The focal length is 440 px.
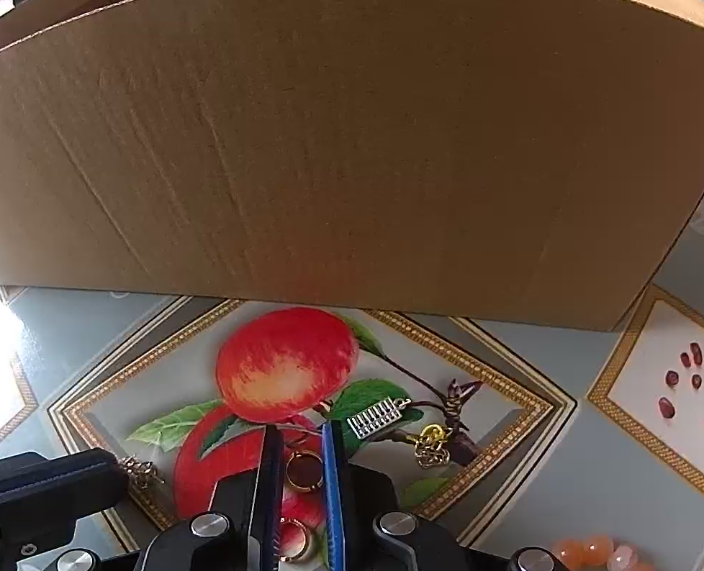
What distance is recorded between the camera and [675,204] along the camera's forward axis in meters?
0.094

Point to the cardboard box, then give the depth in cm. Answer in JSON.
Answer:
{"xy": [334, 147], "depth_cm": 10.1}

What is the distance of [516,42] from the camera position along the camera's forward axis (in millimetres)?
72

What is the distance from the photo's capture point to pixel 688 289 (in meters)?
0.153

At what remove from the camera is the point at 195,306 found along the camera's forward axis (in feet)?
0.524

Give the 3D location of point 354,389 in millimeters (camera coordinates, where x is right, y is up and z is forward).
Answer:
(1, -32, 136)

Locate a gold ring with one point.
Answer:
[303,469]

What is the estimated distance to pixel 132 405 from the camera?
13.5 cm

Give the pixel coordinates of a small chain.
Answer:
(142, 473)

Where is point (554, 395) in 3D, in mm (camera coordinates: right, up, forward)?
(67, -34, 131)

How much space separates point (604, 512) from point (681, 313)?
0.300 feet

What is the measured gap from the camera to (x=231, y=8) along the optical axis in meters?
0.072

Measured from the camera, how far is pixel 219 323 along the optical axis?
0.504ft

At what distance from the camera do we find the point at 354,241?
0.127 m

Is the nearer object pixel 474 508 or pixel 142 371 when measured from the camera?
pixel 474 508

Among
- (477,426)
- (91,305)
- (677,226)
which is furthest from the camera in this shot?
(91,305)

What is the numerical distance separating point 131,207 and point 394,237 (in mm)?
80

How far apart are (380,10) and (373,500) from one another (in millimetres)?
94

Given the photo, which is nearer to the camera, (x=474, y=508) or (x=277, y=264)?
(x=474, y=508)

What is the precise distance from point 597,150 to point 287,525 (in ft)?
0.413
